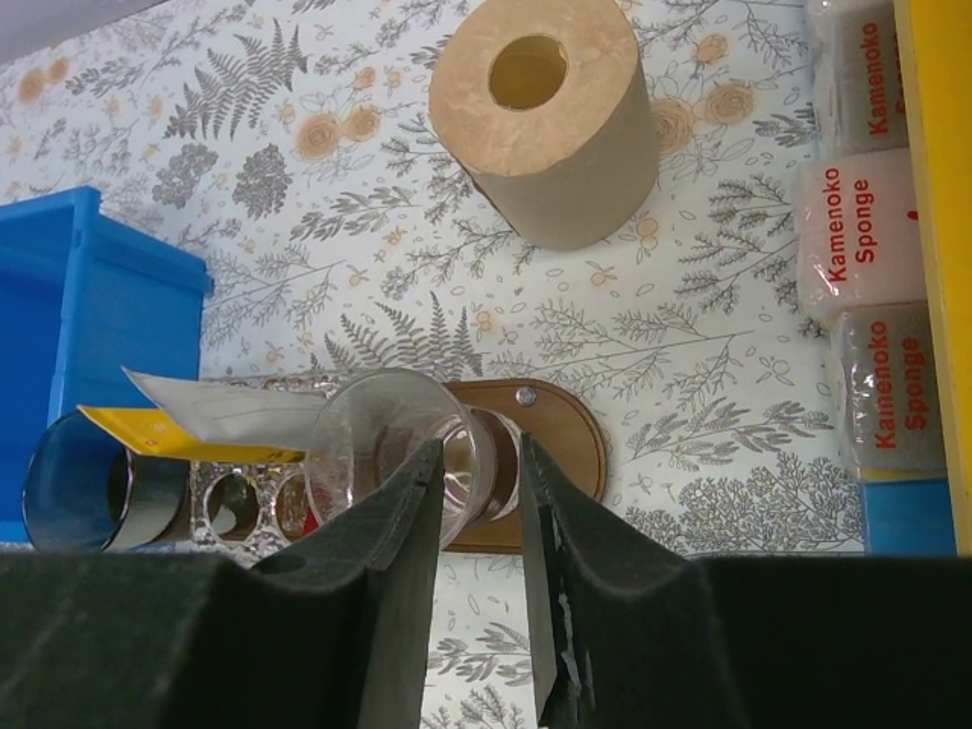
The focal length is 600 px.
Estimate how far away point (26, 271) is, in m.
0.476
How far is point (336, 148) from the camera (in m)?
0.458
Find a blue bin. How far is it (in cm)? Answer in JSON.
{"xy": [99, 299], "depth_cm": 39.1}
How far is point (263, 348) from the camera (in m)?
0.455
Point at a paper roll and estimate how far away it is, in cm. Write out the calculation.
Position in the image: (574, 64)
Opposite edges: (442, 142), (647, 101)
Span in the image = sqrt((647 - 442)^2 + (142 - 101)^2) = 209 px
Physical span: about 10.3 cm
Depth = focal length * physical span / span in the image = 600 * 10.3 / 209 = 29.6 cm
